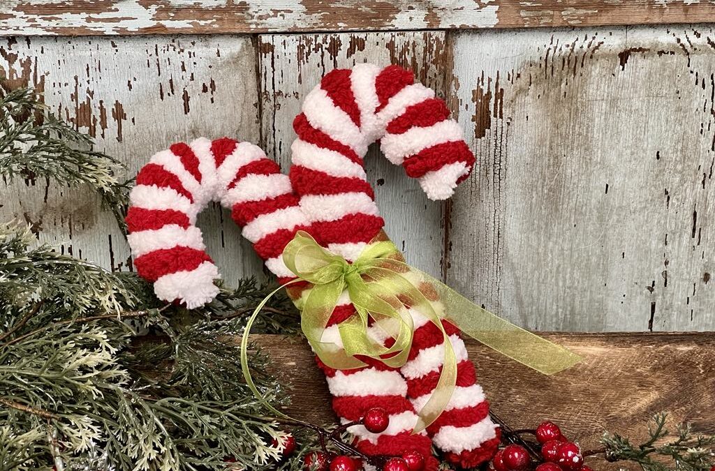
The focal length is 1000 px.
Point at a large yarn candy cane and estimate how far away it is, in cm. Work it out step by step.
Location: (181, 208)
Endpoints: (153, 288), (230, 139)
Apparent size = sqrt((230 - 153)^2 + (288 - 139)^2) = 168 px
Actual size: about 14.7 cm
Depth = focal length * actual size / apparent size = 1000 * 14.7 / 168 = 87.5 cm
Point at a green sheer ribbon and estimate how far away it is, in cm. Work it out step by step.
Location: (392, 317)
Endpoints: (278, 288), (575, 362)
Apparent size = sqrt((575 - 278)^2 + (362 - 288)^2) = 306 px
Actual size: about 27.0 cm
Depth = focal length * actual size / apparent size = 1000 * 27.0 / 306 = 88.2 cm
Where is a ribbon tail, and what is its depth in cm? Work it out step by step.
Location: (504, 334)
Endpoints: (422, 274), (568, 367)
Apparent size = sqrt((568 - 422)^2 + (367 - 274)^2) = 173 px
Actual size: about 15.9 cm
Depth = focal length * actual size / apparent size = 1000 * 15.9 / 173 = 91.9 cm
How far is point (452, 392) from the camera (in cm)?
87.6
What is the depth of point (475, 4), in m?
0.91
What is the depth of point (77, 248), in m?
0.95
